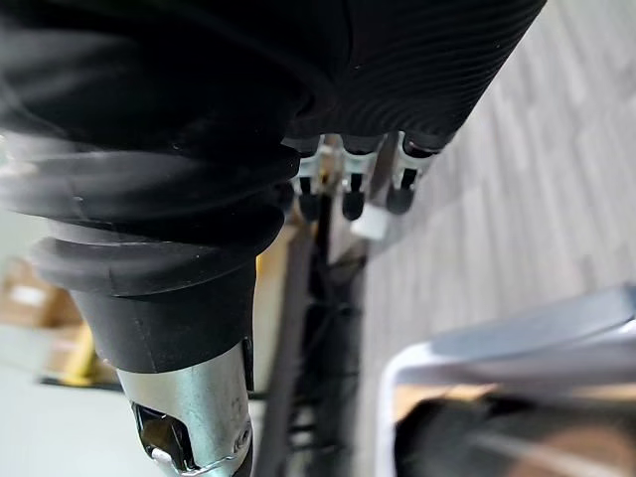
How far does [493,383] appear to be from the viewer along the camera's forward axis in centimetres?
22.4

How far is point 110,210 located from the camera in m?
0.048

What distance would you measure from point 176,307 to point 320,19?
60 mm

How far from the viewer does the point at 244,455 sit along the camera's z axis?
10.4 cm

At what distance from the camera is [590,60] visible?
683 millimetres

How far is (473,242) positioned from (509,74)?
531 mm

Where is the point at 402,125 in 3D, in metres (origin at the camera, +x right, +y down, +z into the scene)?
(0.030, -0.041, 0.097)

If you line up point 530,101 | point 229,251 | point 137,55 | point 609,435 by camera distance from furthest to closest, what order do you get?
point 530,101 > point 609,435 > point 229,251 > point 137,55

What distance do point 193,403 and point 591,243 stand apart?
0.828 meters

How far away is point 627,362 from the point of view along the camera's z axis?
0.492ft

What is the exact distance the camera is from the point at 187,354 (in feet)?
0.223

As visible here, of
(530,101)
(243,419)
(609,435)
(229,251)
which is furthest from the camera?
(530,101)

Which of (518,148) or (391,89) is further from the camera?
(518,148)

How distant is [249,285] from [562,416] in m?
0.217

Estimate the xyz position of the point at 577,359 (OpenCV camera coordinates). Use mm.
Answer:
(154, 62, 169)

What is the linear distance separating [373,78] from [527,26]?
3.9cm

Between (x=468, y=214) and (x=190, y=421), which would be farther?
(x=468, y=214)

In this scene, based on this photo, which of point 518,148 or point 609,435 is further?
point 518,148

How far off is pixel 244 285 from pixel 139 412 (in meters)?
0.040

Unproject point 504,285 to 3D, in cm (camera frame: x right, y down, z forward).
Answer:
(52.5, 9.4, 80.5)

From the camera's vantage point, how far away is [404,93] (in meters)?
0.077

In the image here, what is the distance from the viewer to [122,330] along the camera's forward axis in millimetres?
61

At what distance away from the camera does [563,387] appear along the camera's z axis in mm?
180
